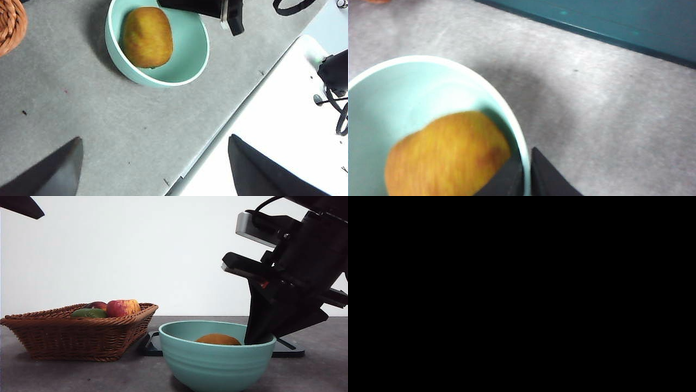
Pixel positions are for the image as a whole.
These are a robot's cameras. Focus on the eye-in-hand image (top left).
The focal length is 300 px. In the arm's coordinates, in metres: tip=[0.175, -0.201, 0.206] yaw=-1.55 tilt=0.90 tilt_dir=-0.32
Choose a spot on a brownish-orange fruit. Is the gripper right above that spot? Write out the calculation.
Brownish-orange fruit: pixel (148, 38)
Where the gripper would land: (82, 190)
Error right in the picture ≈ 0.044 m
Error up in the picture ≈ 0.146 m
Picture right, in the arm's axes = (cos(yaw), sin(yaw)) = (cos(-1.55), sin(-1.55)) = (0.021, -1.000)
Picture up, in the arm's axes = (-sin(yaw), cos(yaw)) = (1.000, 0.021)
Move = error right × picture right + error up × picture up = 0.044 × (0.021, -1.000) + 0.146 × (1.000, 0.021) = (0.147, -0.041) m
Target = tip + move = (0.175, -0.201) + (0.147, -0.041) = (0.322, -0.242) m
Distance to move = √(0.147² + (-0.041)²) = 0.153 m
Lined up (within 0.02 m)? 0.153 ≥ 0.02, so no
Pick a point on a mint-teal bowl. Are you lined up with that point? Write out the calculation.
Mint-teal bowl: pixel (194, 55)
Where the gripper would land: (82, 190)
Error right in the picture ≈ 0.102 m
Error up in the picture ≈ 0.140 m
Picture right, in the arm's axes = (cos(yaw), sin(yaw)) = (cos(-1.55), sin(-1.55)) = (0.021, -1.000)
Picture up, in the arm's axes = (-sin(yaw), cos(yaw)) = (1.000, 0.021)
Move = error right × picture right + error up × picture up = 0.102 × (0.021, -1.000) + 0.140 × (1.000, 0.021) = (0.142, -0.099) m
Target = tip + move = (0.175, -0.201) + (0.142, -0.099) = (0.317, -0.300) m
Distance to move = √(0.142² + (-0.099)²) = 0.173 m
Lined up (within 0.02 m)? 0.173 ≥ 0.02, so no
